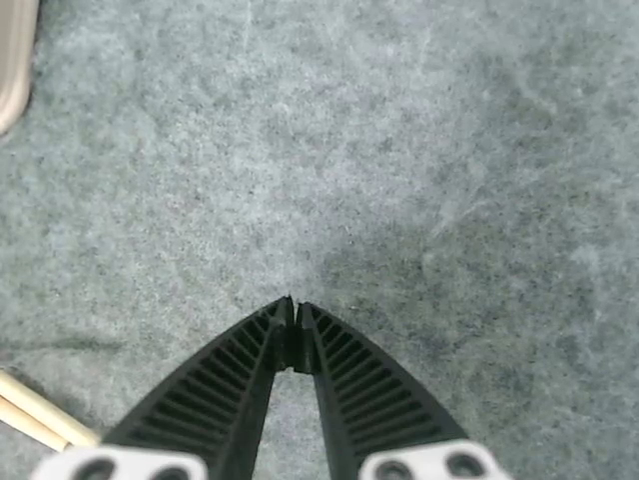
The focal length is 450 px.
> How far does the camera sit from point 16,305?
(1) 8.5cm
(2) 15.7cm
2
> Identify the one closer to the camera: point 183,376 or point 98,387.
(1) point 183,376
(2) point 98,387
1
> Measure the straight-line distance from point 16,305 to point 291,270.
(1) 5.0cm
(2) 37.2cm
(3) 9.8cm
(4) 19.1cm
3
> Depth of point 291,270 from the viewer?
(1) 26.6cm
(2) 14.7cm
2
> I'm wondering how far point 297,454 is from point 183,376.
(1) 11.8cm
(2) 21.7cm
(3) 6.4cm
3
